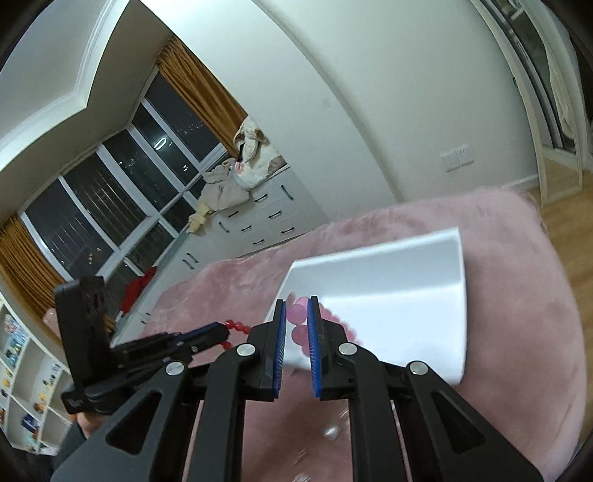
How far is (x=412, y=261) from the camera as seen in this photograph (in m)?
0.29

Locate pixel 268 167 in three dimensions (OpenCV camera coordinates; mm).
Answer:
(-185, -489, 1471)

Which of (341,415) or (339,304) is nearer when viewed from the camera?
(341,415)

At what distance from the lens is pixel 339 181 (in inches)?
42.01

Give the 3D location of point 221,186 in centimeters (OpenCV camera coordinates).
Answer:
(-60.8, -44.7, 176.5)

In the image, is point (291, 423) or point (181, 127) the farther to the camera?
point (181, 127)

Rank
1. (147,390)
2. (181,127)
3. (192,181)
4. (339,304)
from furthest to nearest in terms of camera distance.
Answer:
1. (192,181)
2. (181,127)
3. (339,304)
4. (147,390)

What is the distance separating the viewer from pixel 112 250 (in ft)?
6.33

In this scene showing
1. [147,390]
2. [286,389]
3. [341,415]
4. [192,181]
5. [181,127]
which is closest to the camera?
[147,390]

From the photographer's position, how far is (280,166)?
4.803 ft

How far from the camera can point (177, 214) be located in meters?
2.73

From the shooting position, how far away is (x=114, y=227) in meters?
2.06

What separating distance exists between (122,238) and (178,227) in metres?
0.77

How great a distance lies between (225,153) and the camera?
7.143ft

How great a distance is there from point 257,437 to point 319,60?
1.25 meters

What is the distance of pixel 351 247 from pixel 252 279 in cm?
33.9

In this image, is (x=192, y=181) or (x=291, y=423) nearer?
(x=291, y=423)

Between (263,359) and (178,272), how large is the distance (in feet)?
6.92

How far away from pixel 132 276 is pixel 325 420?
256.6 centimetres

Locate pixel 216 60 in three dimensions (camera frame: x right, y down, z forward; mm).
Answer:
(-363, -824, 760)

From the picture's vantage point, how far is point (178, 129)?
2133 millimetres

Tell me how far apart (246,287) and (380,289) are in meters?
0.44

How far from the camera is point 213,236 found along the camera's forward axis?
2191mm
